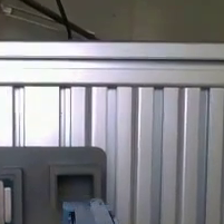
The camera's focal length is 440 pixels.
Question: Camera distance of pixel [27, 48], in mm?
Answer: The depth is 368mm.

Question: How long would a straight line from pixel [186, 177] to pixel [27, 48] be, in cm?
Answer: Roughly 17.5cm.

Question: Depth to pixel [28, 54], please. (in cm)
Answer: Its depth is about 36.8cm.

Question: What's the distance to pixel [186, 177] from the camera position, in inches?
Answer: Roughly 15.1in.

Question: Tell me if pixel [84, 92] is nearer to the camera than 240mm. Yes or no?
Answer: No.

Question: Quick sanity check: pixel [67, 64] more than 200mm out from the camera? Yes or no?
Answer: Yes.

